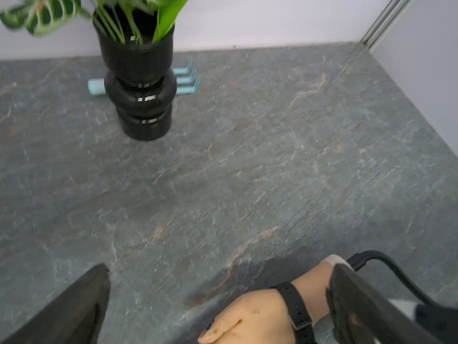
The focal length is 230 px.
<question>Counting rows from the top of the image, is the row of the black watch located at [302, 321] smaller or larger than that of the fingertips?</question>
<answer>larger</answer>
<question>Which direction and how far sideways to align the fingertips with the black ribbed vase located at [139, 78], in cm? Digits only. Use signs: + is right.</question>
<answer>-9.5</answer>
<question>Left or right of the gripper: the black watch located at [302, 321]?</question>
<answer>right</answer>
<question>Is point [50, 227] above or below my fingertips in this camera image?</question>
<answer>above</answer>
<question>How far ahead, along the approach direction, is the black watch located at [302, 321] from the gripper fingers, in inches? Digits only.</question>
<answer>2.7</answer>
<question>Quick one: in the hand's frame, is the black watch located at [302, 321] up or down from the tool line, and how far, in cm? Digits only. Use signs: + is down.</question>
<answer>16.3</answer>
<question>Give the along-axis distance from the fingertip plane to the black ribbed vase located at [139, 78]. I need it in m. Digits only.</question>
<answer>0.229</answer>
